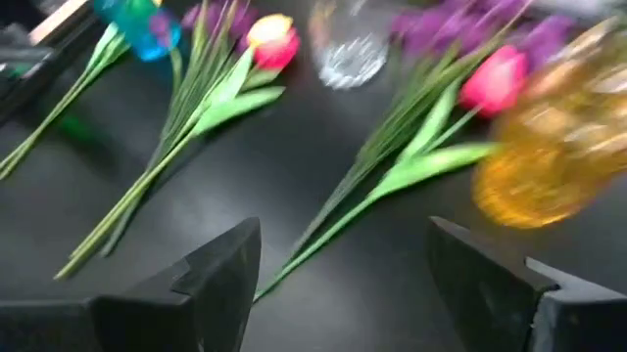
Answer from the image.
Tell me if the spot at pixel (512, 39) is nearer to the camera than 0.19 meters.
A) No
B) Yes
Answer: A)
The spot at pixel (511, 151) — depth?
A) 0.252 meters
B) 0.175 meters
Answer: B)
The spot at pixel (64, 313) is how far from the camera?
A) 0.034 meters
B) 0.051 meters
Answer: A)
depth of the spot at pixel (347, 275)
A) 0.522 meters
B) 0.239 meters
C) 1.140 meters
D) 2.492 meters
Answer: B)
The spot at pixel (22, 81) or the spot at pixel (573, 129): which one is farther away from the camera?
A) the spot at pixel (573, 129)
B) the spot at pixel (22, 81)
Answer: B)
